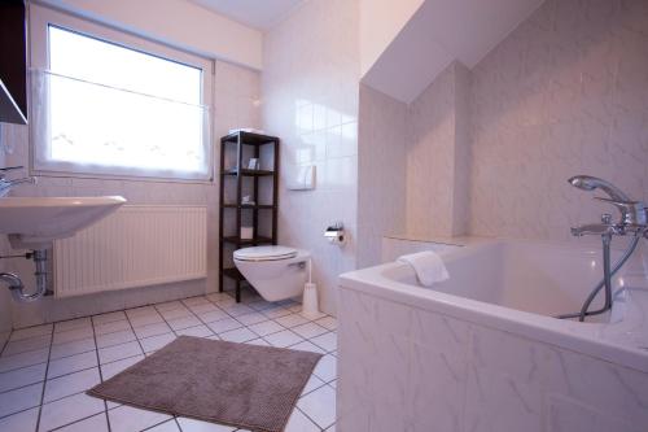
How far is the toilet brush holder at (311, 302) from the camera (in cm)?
212.3
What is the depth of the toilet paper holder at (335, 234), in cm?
199.8
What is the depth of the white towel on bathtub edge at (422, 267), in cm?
105.9
